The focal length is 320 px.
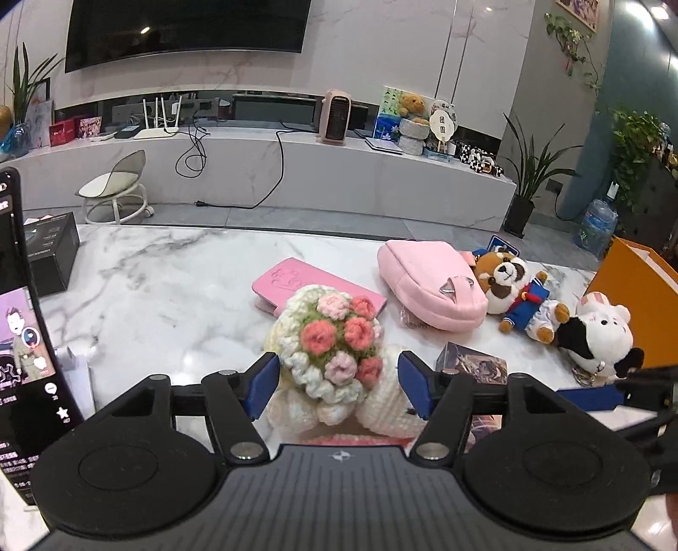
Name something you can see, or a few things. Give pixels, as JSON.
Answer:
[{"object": "tall orange cardboard container", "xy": [636, 293]}]

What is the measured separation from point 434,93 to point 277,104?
31.17 inches

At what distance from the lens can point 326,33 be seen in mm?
1114

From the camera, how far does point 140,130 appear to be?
1.128m

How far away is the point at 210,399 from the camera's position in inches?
3.18

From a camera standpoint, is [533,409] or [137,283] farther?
[137,283]

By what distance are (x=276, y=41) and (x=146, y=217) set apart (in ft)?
3.043

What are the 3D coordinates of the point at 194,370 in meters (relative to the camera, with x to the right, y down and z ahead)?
(-0.107, 0.063, 0.206)

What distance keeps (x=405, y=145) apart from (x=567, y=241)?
1.456 metres

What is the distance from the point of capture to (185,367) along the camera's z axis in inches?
8.13

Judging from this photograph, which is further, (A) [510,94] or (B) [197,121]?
(A) [510,94]

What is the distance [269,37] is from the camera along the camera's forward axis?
1014mm

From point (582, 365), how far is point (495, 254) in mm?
159

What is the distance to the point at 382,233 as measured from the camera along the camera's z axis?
1.328 m

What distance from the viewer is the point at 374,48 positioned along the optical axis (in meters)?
1.188

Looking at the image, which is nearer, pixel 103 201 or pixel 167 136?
pixel 103 201

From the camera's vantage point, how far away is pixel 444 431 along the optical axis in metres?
0.067

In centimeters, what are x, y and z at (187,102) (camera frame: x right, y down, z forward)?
(-72.3, -84.9, 117.9)
